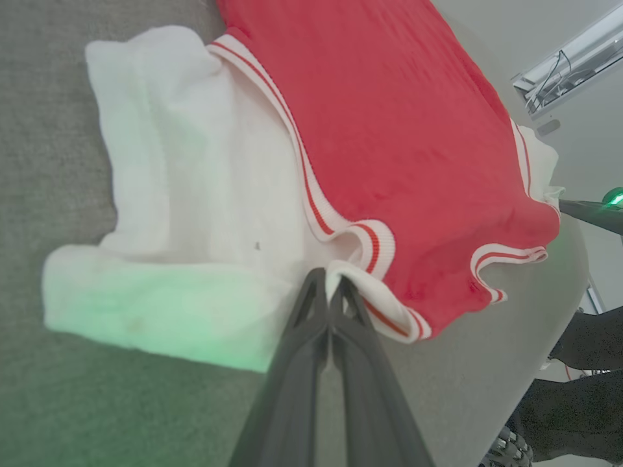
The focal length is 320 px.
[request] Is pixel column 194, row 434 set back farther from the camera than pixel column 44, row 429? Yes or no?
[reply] yes
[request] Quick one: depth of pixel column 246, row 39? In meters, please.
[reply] ~0.18 m
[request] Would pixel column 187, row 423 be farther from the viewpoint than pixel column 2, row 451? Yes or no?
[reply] yes
